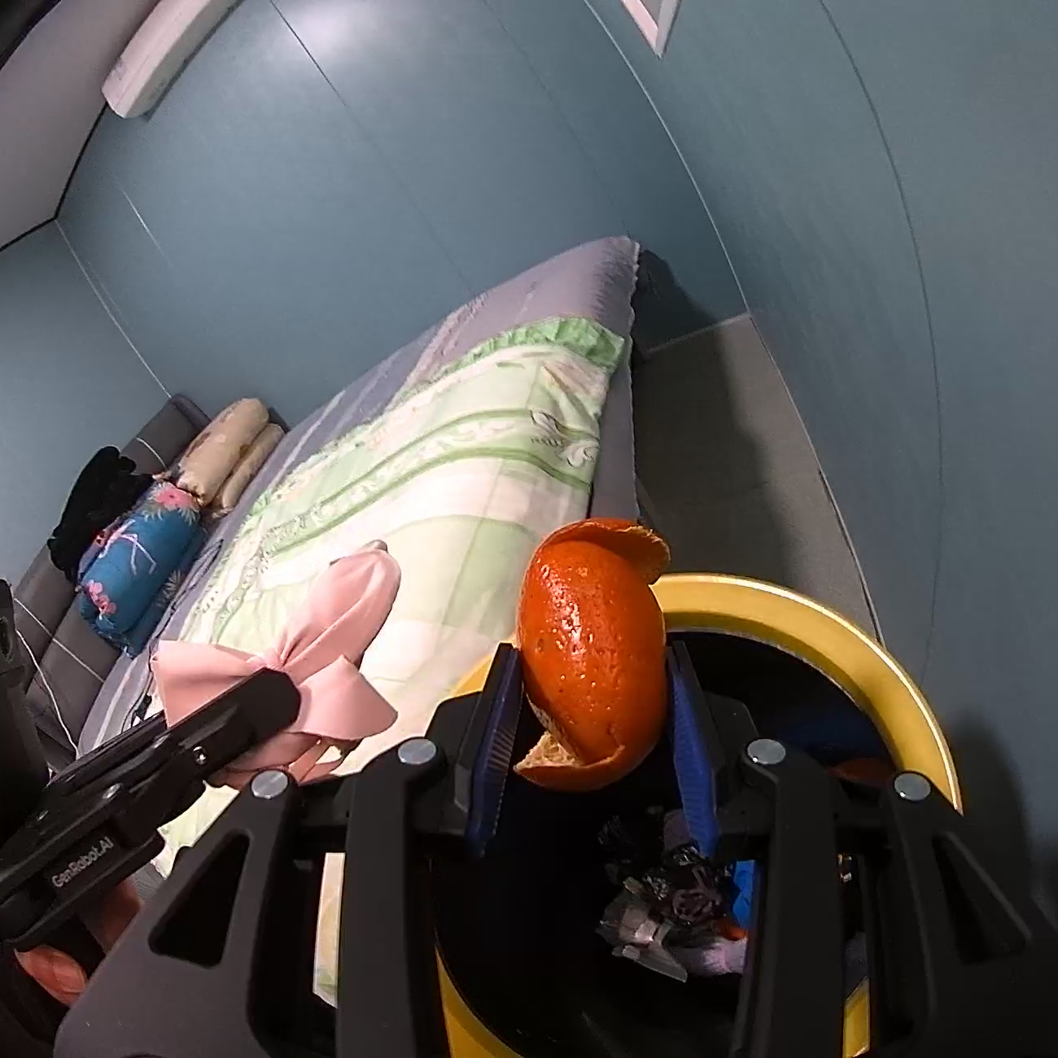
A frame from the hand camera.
Report the depth value at the orange. Approximately 10.7 cm
The orange width? Approximately 3.2 cm
